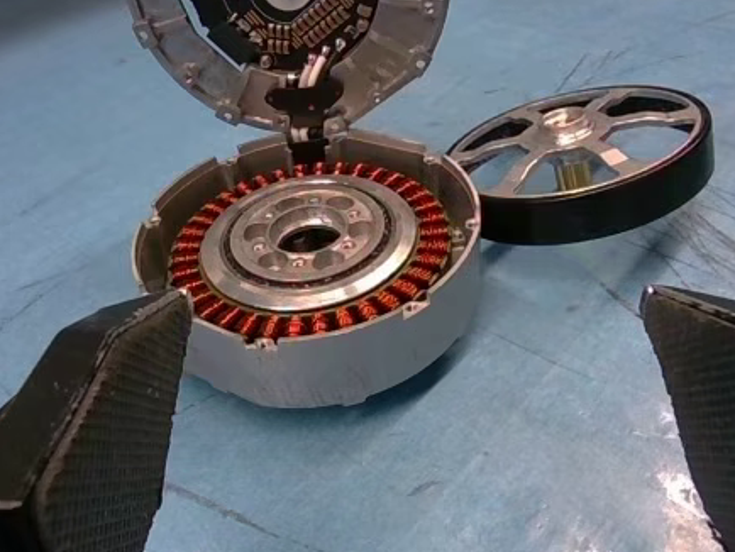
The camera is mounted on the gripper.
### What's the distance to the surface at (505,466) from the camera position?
Looks like 16.1 centimetres.

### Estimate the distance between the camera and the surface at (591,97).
About 22.6 centimetres from the camera.

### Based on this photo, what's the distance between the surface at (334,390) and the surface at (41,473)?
roughly 10.2 centimetres

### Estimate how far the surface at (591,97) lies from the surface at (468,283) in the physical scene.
That's roughly 9.8 centimetres.

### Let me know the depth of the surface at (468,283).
Close to 17.2 centimetres.

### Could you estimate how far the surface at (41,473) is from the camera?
Somewhere near 6.0 centimetres.

